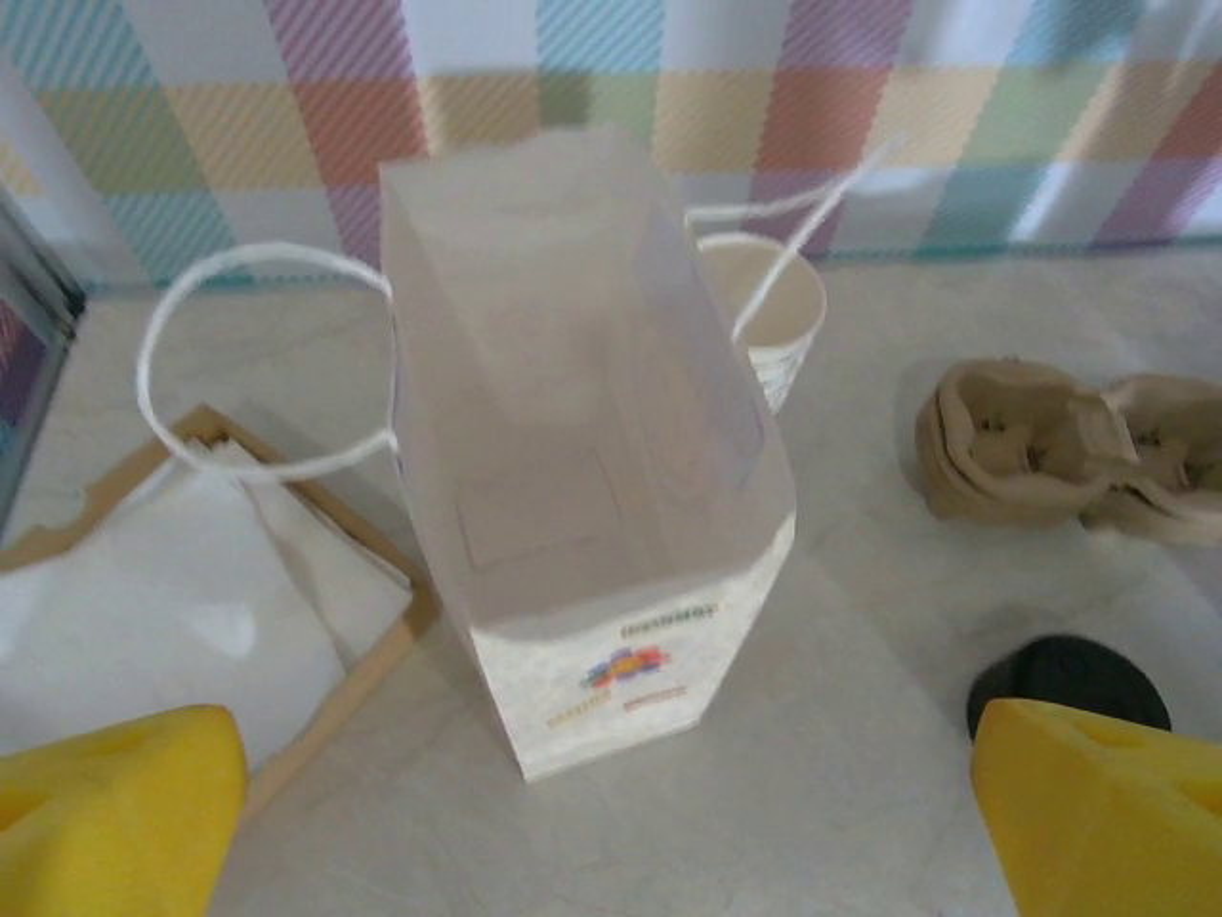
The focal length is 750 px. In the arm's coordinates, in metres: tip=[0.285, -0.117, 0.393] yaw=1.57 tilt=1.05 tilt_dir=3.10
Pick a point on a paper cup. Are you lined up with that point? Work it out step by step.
Paper cup: pixel (778, 339)
Spot straight below the gripper: below the image
Offset right in the image ≈ 0.106 m
Offset up in the image ≈ 0.252 m
Image right, in the arm's axes = (cos(yaw), sin(yaw)) = (cos(1.57), sin(1.57)) = (0.001, 1.000)
Image up, in the arm's axes = (-sin(yaw), cos(yaw)) = (-1.000, 0.001)
Move = offset right * image right + offset up * image up = 0.106 * (0.001, 1.000) + 0.252 * (-1.000, 0.001) = (-0.252, 0.106) m
New position = tip + move = (0.285, -0.117) + (-0.252, 0.106) = (0.033, -0.011) m
Distance to move = sqrt((-0.252)^2 + 0.106^2) = 0.273 m
Lined up (within 0.02 m)? 0.273 >= 0.02, so no
